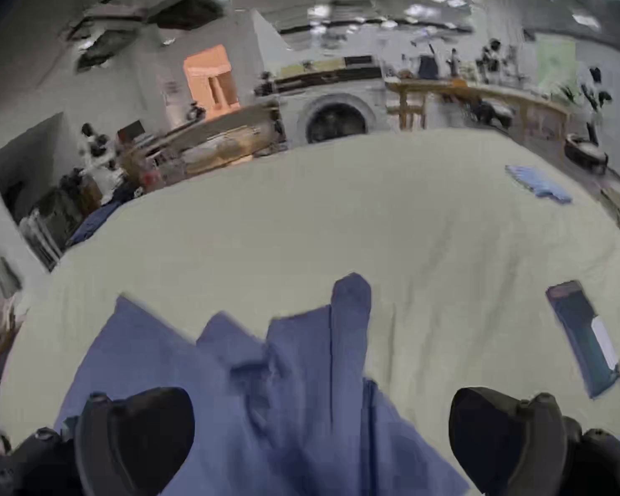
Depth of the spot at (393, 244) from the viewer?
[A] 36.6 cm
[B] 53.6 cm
[A] 36.6 cm
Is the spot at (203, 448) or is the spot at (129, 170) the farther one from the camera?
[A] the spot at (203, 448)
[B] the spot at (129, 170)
[B] the spot at (129, 170)
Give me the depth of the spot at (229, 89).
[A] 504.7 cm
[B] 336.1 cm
[A] 504.7 cm
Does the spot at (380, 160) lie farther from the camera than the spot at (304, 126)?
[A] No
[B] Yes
[A] No
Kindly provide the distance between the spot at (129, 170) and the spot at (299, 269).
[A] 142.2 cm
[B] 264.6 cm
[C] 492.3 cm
[C] 492.3 cm
